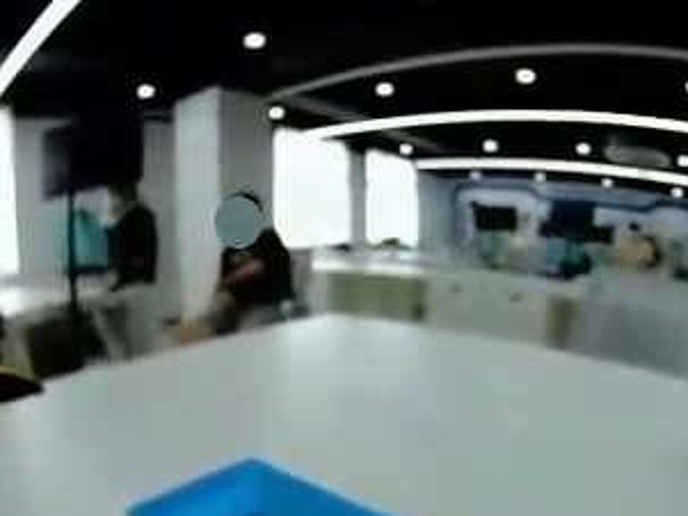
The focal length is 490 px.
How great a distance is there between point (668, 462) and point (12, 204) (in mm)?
4390

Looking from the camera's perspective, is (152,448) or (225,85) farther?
(225,85)

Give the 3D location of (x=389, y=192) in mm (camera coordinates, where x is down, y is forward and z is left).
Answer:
(-789, 5732, -541)

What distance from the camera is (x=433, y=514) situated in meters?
0.371

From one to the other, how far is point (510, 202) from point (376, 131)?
5.790 ft

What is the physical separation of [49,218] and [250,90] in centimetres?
206.8

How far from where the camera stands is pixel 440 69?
13.159ft

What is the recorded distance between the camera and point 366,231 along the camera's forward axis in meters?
5.618

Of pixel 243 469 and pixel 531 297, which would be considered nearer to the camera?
pixel 243 469

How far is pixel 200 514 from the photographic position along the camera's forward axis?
1.036 ft

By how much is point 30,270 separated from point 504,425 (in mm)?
4073

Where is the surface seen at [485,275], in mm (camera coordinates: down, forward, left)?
(71, 2810, -838)

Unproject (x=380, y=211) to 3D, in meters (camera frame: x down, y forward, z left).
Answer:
(-0.559, 5.666, -0.426)

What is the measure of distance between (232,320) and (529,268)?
3.607 meters

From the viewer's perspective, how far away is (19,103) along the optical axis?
3.450m

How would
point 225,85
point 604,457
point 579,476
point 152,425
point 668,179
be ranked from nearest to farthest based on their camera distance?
point 579,476
point 604,457
point 152,425
point 225,85
point 668,179

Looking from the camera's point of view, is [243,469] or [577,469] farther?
[577,469]

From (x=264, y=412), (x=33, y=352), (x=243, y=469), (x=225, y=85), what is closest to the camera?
(x=243, y=469)

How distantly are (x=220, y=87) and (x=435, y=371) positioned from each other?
3.719 meters

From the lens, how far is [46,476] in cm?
39.8

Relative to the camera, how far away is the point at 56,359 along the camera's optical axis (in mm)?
2252

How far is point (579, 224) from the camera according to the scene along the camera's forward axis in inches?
194.25

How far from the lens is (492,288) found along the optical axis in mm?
2622
